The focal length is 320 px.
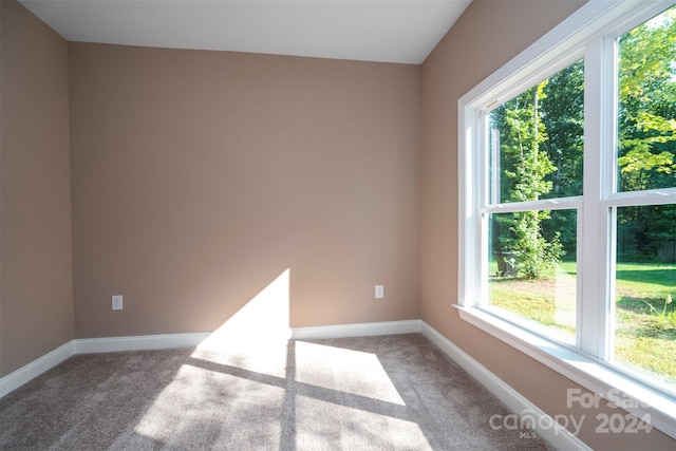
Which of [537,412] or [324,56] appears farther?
[324,56]

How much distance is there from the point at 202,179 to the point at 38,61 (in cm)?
135

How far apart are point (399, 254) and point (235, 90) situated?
2.12 metres

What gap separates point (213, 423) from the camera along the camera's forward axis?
177 cm

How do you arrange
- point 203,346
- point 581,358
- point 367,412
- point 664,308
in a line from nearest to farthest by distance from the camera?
point 664,308 < point 581,358 < point 367,412 < point 203,346

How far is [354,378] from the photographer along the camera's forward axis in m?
2.25

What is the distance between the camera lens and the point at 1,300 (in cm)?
203

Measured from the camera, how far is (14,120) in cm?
214

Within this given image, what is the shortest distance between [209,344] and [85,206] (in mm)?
1561

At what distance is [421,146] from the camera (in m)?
3.10

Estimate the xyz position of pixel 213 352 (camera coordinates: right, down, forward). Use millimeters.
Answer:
(-1054, 1077, 2740)

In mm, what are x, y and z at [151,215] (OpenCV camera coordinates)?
(-1594, -81, 2758)

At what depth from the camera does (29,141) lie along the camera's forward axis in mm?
2256

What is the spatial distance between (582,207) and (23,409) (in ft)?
10.6

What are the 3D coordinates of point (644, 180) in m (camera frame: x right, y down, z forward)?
(1.21, -0.18, 1.28)

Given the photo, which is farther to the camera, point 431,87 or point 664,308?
point 431,87

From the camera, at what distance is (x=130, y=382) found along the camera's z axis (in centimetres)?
221

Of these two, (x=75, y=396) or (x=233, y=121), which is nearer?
(x=75, y=396)

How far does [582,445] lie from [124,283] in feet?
10.6

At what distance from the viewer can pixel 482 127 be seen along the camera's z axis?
7.69 ft

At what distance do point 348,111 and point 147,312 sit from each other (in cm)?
252

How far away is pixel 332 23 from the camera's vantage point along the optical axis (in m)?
2.45

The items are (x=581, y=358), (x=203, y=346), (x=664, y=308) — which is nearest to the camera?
(x=664, y=308)
